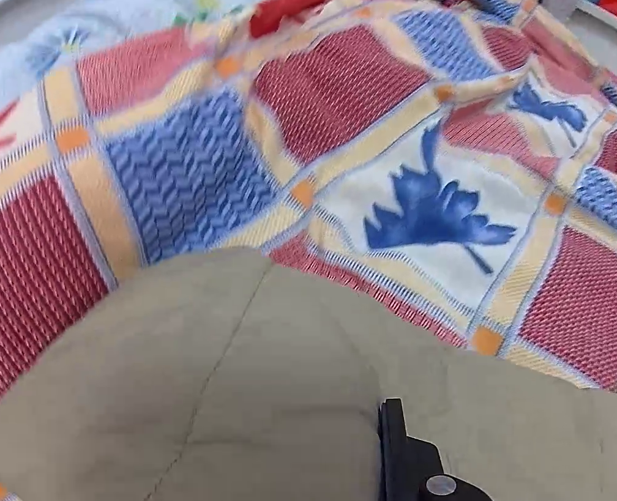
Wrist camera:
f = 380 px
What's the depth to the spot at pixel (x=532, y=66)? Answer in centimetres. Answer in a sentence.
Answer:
The camera is separated from the spot at pixel (x=532, y=66) by 44.5 cm.
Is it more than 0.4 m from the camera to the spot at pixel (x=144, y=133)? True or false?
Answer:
False
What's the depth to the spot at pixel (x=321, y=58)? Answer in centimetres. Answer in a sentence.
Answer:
The depth of the spot at pixel (x=321, y=58) is 27.7 cm.
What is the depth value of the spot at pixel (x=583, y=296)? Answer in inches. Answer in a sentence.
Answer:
Measured from the camera, the spot at pixel (x=583, y=296) is 8.9 in away.
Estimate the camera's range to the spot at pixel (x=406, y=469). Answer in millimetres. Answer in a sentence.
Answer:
From the lens, the spot at pixel (x=406, y=469) is about 75 mm away.
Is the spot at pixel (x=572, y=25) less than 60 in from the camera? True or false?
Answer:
True
